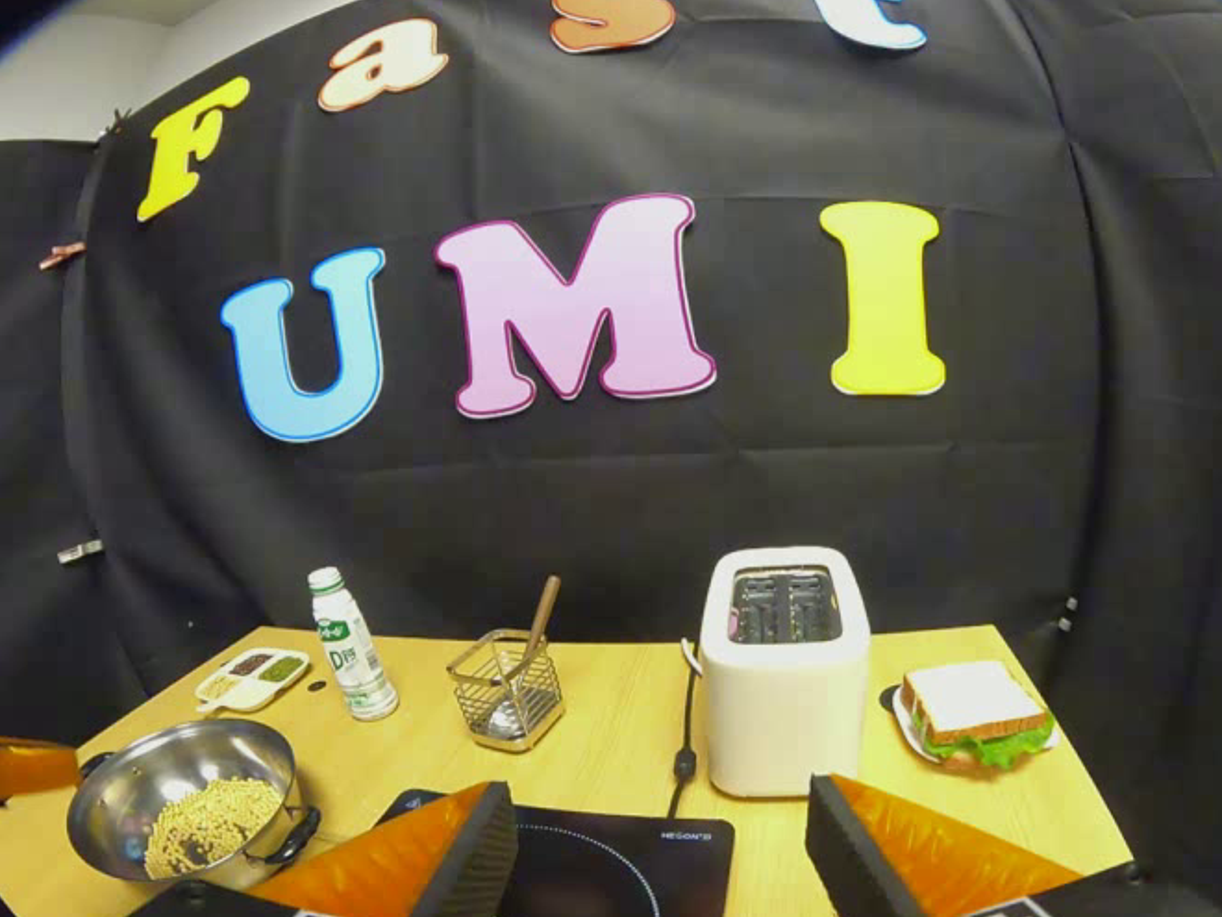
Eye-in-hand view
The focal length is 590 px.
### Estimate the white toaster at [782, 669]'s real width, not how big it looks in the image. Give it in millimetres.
Maybe 114 millimetres.

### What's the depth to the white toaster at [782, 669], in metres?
Looks like 0.368 metres.

